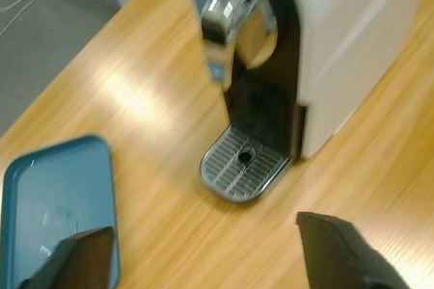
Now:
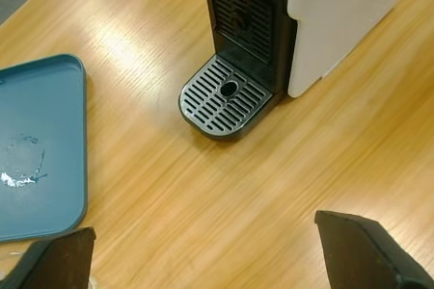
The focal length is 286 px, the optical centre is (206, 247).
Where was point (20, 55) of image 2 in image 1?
[50, 135]
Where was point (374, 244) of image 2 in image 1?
on the gripper
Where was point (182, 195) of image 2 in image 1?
[210, 256]
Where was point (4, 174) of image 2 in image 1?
[42, 246]
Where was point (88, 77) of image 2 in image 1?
[113, 152]
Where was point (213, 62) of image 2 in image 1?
[229, 131]
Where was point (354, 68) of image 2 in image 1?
[364, 122]
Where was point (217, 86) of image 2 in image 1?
[235, 153]
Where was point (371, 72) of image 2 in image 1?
[382, 124]
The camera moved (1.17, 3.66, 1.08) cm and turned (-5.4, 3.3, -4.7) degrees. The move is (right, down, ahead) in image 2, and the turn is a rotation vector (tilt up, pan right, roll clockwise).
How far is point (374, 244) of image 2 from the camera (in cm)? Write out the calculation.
Match in image 1: it moves with the camera, so can't triangulate
Depth by eye ≈ 8.3 cm
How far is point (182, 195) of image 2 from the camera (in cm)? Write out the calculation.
Match in image 1: (210, 256)
Lens distortion: small
With the camera's turn undone = (210, 256) rotated by (5.4, -3.3, 4.7) degrees = (194, 229)
Parallax in y = 229 − 195 = 34 px
Pixels from centre = 229 − 247 = -18 px
Depth = (focal length × move down − pixels from centre × move ahead) / parallax = (286 × 3.66 − (-18) × 1.08) / 34 = (1046.76 − (-19.44)) / 34 = 1066.2 / 34 = 31.4 cm
